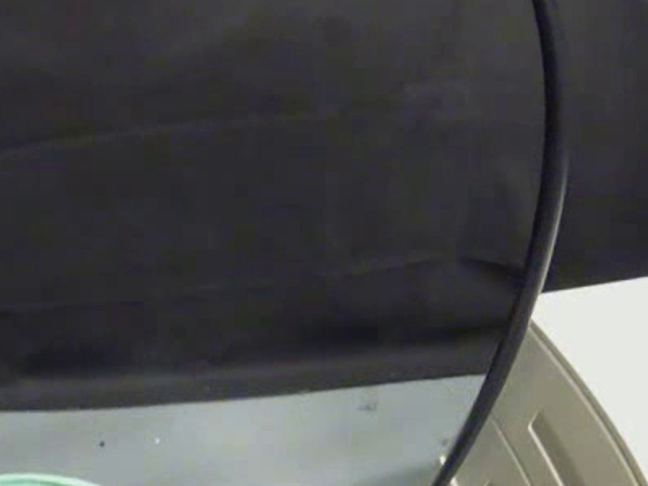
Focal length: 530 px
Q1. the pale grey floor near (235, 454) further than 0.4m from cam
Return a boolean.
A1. true

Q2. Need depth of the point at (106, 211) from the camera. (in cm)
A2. 81.2cm

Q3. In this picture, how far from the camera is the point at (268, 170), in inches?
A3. 34.5in

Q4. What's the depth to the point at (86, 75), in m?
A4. 0.703m

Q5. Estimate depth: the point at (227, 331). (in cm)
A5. 100.2cm

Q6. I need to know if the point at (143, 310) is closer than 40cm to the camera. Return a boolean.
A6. false

